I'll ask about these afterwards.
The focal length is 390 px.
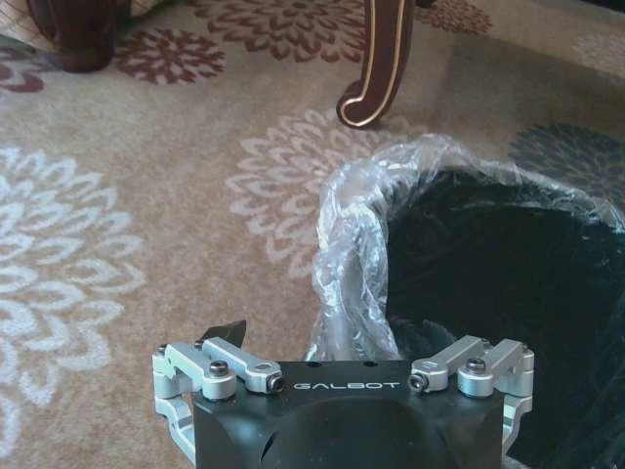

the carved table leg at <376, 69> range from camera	65.0 cm
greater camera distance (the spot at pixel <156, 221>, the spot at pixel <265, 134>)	the spot at pixel <265, 134>
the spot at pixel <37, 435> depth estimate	36.5 cm
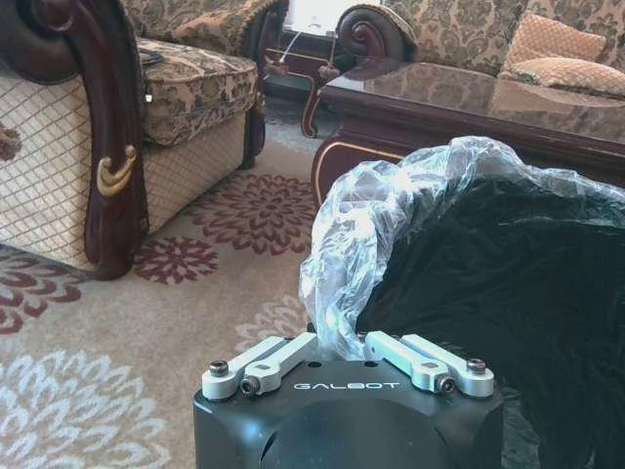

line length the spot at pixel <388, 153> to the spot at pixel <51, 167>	68.1 cm
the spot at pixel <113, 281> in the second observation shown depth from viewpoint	93.6 cm
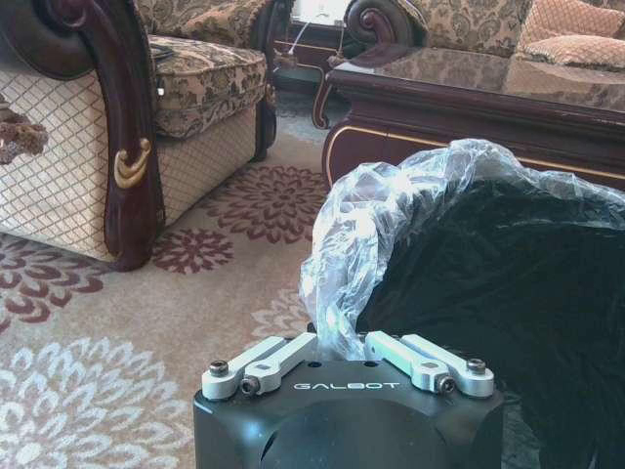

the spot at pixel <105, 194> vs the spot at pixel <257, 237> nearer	the spot at pixel <105, 194>
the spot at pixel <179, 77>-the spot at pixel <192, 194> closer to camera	the spot at pixel <179, 77>
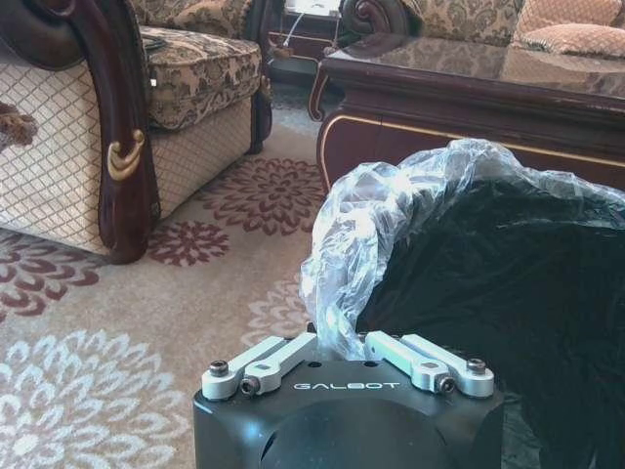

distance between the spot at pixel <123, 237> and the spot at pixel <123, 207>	8.0 cm
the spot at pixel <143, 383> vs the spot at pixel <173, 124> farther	the spot at pixel <173, 124>
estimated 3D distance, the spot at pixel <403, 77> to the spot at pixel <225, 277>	60.8 cm
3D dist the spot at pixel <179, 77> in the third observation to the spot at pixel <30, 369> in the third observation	68.5 cm
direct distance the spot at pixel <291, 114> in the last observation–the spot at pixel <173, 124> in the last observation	135.6 cm
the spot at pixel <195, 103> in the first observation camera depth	71.5 cm
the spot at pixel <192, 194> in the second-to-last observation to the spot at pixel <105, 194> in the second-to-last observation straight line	34.9 cm
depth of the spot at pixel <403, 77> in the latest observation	66.6 cm
